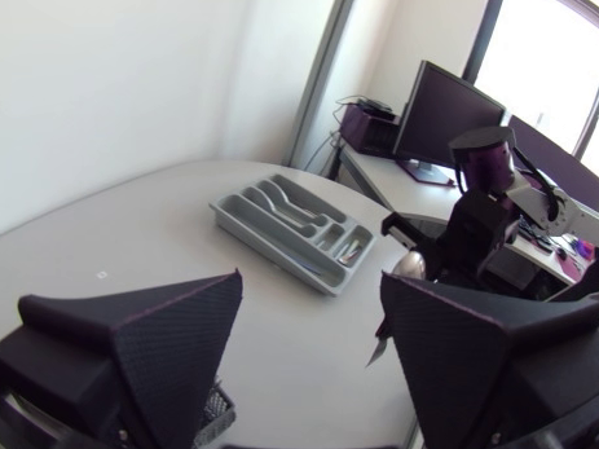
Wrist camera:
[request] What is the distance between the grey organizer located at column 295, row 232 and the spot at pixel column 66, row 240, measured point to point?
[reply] 53.6 centimeters
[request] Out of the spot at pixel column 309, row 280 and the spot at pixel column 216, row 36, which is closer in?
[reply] the spot at pixel column 309, row 280
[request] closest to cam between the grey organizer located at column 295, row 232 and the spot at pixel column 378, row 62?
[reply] the grey organizer located at column 295, row 232
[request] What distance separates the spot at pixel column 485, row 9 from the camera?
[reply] 136.8 centimeters
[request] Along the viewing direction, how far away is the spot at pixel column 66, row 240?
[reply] 49.7 centimeters
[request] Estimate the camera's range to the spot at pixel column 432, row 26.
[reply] 160.8 centimeters
